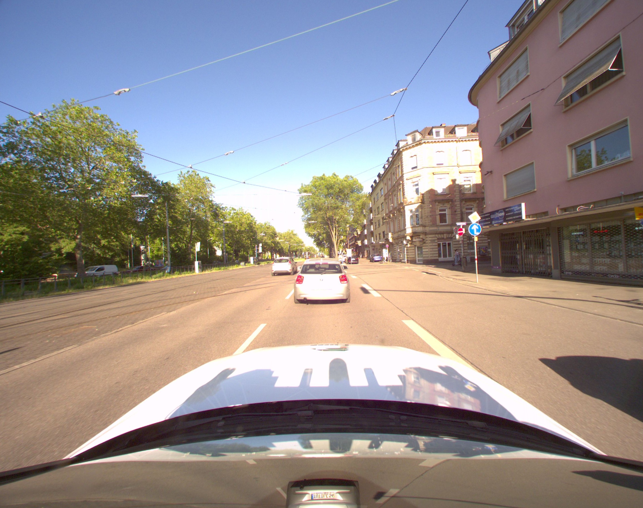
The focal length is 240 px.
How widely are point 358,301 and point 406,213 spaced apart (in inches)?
1046

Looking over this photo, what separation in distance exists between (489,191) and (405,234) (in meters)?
15.3

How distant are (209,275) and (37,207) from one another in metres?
15.5

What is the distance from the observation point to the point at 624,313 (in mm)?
5578

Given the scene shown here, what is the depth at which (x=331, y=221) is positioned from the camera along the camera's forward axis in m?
56.5

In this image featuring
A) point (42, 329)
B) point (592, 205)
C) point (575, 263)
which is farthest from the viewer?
point (575, 263)

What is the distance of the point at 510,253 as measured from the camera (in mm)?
15029

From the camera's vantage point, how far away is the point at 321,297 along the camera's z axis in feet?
21.9

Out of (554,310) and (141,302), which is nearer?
(554,310)

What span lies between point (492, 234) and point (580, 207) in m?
5.52

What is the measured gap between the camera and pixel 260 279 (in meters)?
15.8

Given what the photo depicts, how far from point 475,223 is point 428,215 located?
2017cm

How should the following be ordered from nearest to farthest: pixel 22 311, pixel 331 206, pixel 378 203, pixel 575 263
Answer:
pixel 22 311
pixel 575 263
pixel 331 206
pixel 378 203

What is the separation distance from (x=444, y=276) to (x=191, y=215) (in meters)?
42.8

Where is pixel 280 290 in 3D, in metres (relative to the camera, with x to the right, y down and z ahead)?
(-1.92, 1.60, 10.18)

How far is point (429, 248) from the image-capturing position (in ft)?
100

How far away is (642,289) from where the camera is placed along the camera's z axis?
7.93 metres

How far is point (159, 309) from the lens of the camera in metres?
7.22

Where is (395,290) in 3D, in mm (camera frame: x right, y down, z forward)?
(2843, 1524, 9890)

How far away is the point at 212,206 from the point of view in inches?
1758

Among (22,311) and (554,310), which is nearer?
(554,310)

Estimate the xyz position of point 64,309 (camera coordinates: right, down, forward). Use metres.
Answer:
(-8.64, 1.87, 7.94)

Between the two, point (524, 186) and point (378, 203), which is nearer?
point (524, 186)
